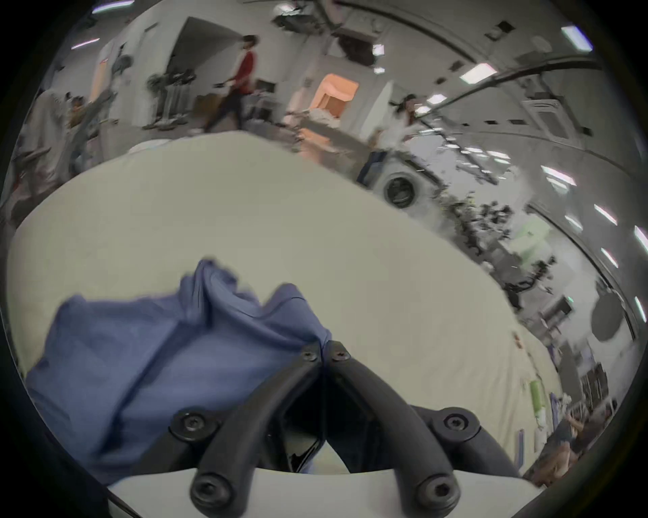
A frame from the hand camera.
the spot at pixel (x=438, y=186) or the spot at pixel (x=260, y=218) nearer camera: spot at pixel (x=260, y=218)
camera depth of the spot at pixel (x=315, y=261) (centimeters): 37.1
the spot at pixel (x=262, y=172) z distance from camera (centimeters): 55.9
